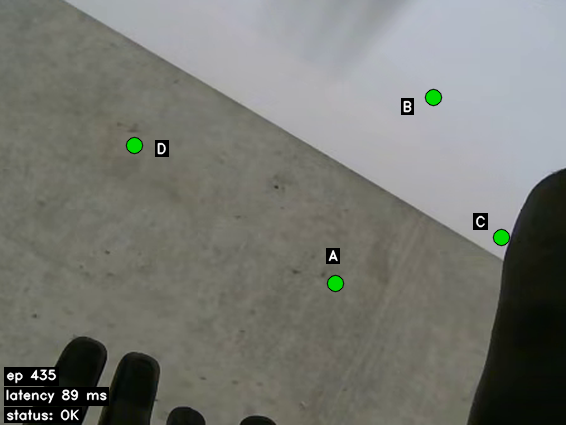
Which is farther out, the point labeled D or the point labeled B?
the point labeled D
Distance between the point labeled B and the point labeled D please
373 mm
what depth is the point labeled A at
675 mm
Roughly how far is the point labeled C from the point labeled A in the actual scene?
239 mm
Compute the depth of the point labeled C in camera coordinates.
687 mm
